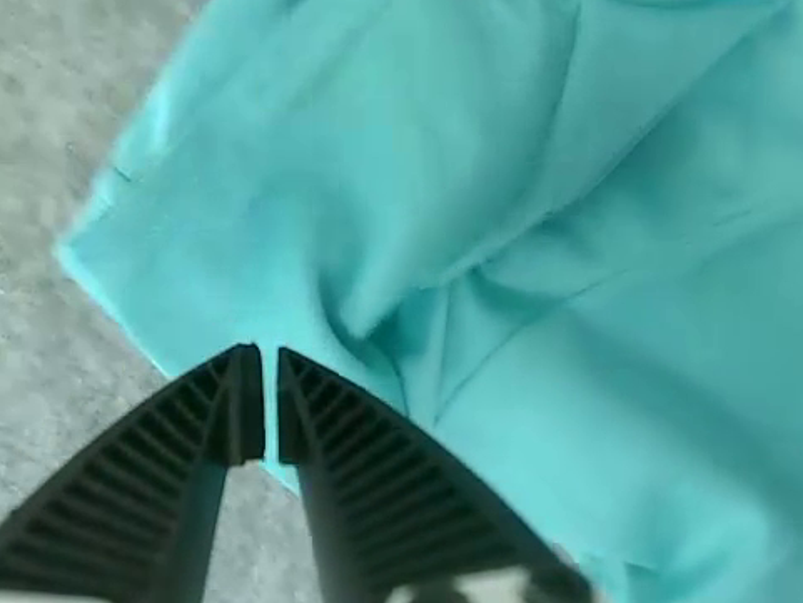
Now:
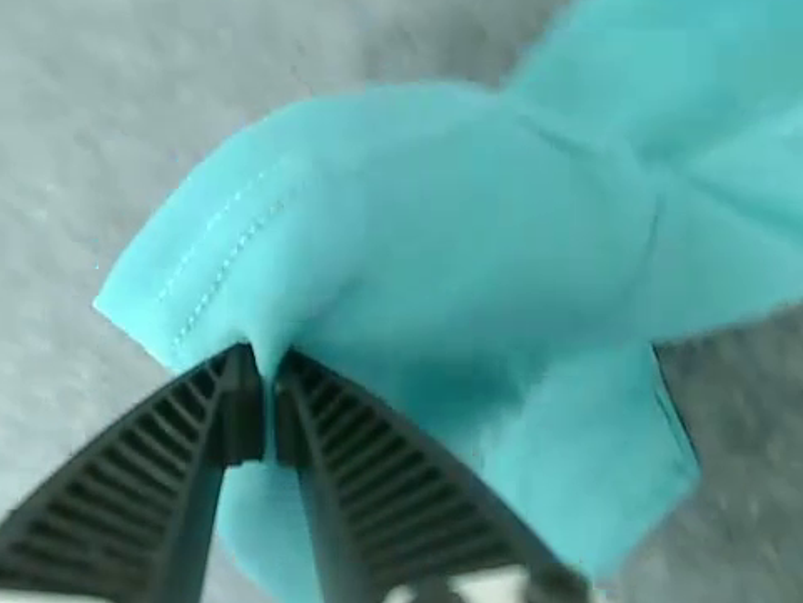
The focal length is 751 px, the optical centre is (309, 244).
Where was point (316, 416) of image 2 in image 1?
on the gripper
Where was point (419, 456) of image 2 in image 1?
on the gripper
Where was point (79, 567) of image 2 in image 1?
on the gripper
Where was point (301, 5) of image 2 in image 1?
out of view
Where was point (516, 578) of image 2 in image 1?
on the gripper
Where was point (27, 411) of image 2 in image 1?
out of view
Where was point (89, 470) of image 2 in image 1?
on the gripper
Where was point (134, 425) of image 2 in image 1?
on the gripper
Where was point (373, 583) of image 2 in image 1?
on the gripper
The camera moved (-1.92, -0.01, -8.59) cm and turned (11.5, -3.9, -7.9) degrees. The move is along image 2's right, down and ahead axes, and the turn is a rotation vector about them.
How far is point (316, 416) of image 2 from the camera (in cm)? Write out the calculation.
Same point in image 1: it moves with the camera, so can't triangulate
Depth ~ 11.4 cm
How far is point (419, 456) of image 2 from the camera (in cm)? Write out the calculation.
Same point in image 1: it moves with the camera, so can't triangulate
Depth ~ 10.1 cm
